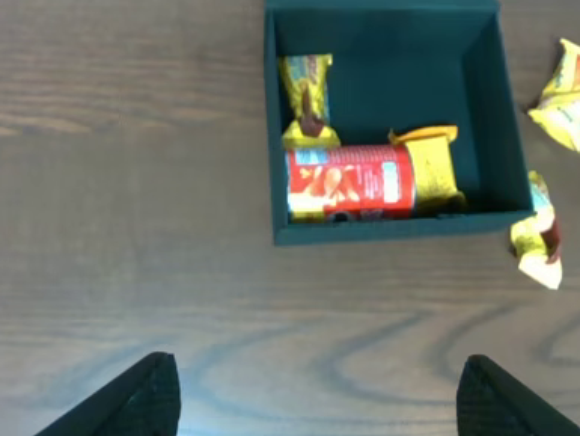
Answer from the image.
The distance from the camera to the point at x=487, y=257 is 0.435m.
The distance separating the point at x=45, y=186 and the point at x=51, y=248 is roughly 0.054m.
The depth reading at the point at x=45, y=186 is 0.423m.
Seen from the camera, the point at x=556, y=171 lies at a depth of 0.460m.
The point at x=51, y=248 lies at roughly 0.411m from the camera.
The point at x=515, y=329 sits 0.422m from the camera.
